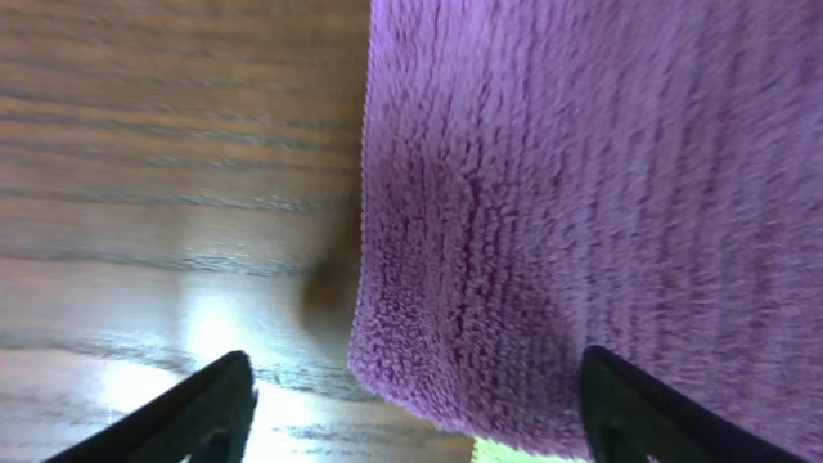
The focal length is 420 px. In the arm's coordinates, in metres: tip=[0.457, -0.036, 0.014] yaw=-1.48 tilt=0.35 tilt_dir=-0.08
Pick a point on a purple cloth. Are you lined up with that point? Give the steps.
Purple cloth: pixel (593, 149)
Where the gripper would land: (404, 365)
Gap right in the image ≈ 0.043 m
Gap up in the image ≈ 0.054 m
Image right, in the arm's axes = (cos(yaw), sin(yaw)) = (cos(-1.48), sin(-1.48)) = (0.091, -0.996)
Image up, in the arm's axes = (-sin(yaw), cos(yaw)) = (0.996, 0.091)
Move = gap right · image right + gap up · image up = 0.043 · (0.091, -0.996) + 0.054 · (0.996, 0.091) = (0.058, -0.038) m
Goal = tip + move = (0.457, -0.036) + (0.058, -0.038) = (0.515, -0.074) m
Length of the move = √(0.058² + (-0.038)²) = 0.069 m
Lined up (within 0.02 m)? 0.069 ≥ 0.02, so no
